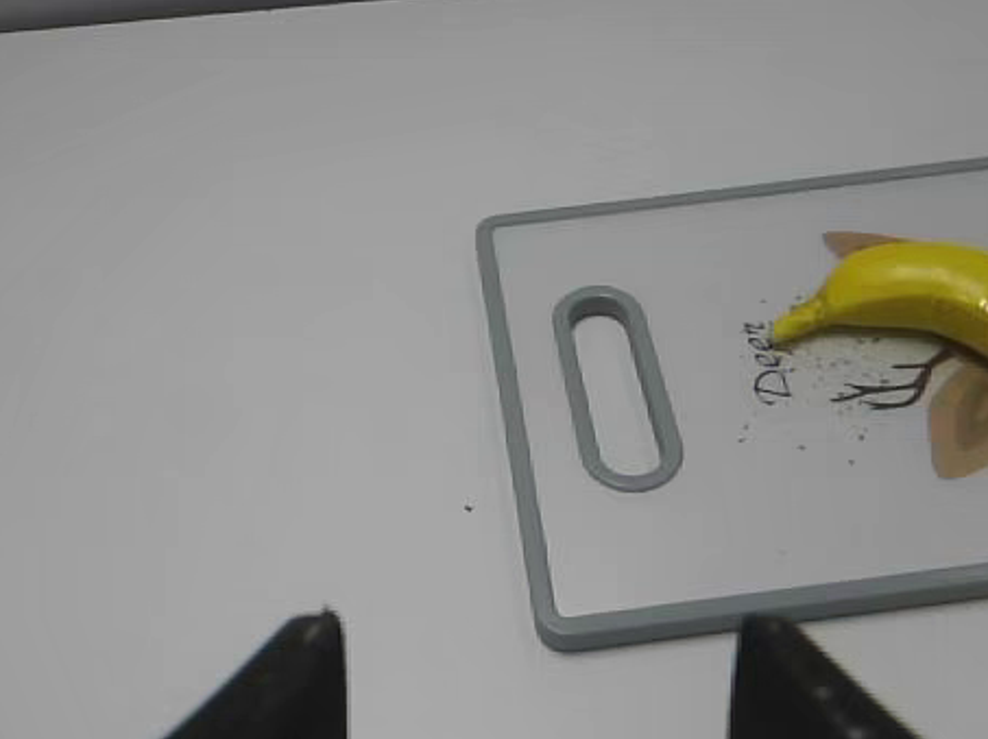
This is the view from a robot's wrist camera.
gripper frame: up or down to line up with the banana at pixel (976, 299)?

Move the gripper down.

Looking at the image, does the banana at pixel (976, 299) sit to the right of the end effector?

Yes

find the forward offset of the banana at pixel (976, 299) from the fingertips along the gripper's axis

That'd be 12.3 inches.

